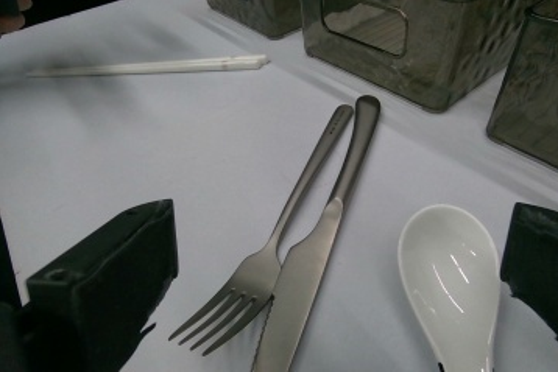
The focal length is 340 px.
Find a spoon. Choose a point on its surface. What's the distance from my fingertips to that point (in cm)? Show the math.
Where the fingertips would meet: pixel (330, 205), depth: about 11.2 cm
Spoon: pixel (448, 251), depth: about 14.7 cm
Forward = object depth - fingertip depth = 14.7 - 11.2 = 3.5 cm
Right of the fingertips: about 5.4 cm
Down from the fingertips: about 2.2 cm
Straight-line distance = sqrt(forward^2 + right^2 + down^2) = sqrt(3.5^2 + 5.4^2 + 2.2^2) = 6.8 cm
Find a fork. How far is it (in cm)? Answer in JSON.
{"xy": [242, 296], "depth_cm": 15.8}
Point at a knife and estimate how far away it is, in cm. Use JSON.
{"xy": [304, 263], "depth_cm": 16.6}
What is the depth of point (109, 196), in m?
0.216
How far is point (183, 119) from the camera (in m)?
0.266
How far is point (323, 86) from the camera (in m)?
0.275
